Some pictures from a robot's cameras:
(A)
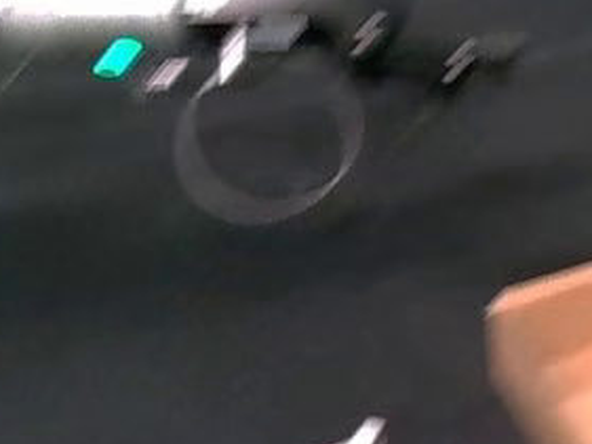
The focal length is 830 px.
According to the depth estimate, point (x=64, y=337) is 39.7 cm from the camera.
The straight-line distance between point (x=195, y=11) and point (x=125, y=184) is 14.7 cm.
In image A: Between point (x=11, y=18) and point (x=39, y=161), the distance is 15.5 cm.
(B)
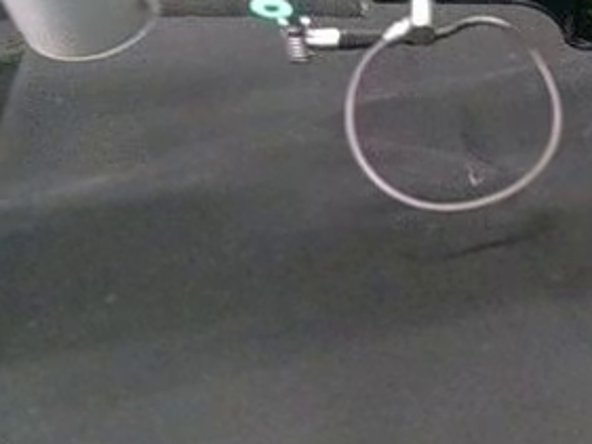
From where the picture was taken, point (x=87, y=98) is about 50.3 cm away.
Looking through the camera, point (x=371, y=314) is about 30.8 cm away.
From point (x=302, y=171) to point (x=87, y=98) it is 16.7 cm.
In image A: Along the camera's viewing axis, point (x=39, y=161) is 52.7 cm out.
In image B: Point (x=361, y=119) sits 42.5 cm from the camera.
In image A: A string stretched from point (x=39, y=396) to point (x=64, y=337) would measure 3.5 cm.
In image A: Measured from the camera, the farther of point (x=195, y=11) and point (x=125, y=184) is point (x=125, y=184).
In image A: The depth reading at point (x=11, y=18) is 38.4 cm.
